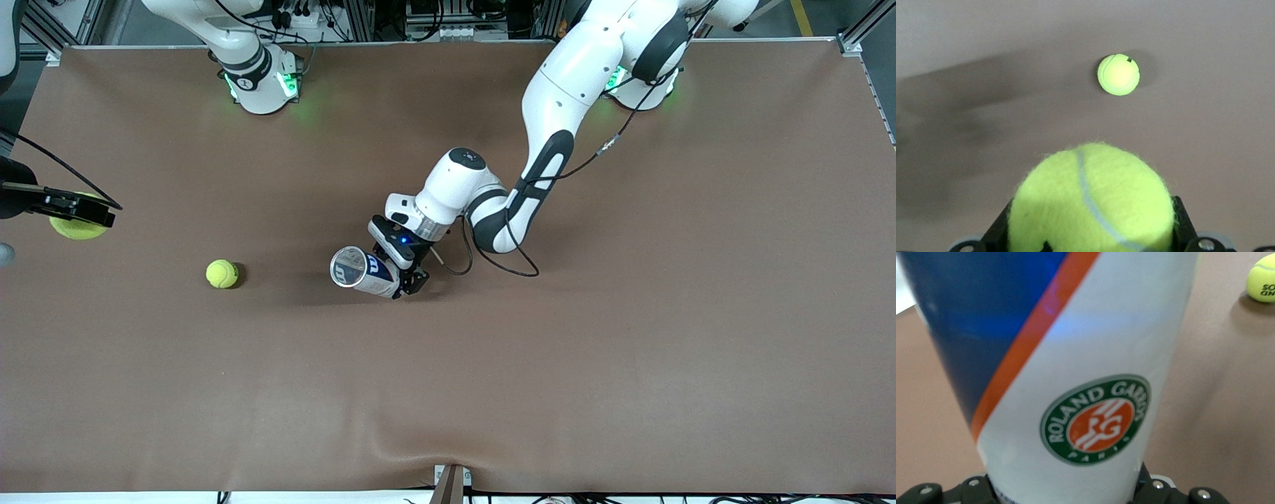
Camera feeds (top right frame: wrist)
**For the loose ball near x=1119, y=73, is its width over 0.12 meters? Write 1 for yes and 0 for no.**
0

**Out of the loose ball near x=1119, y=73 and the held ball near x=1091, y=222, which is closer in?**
held ball

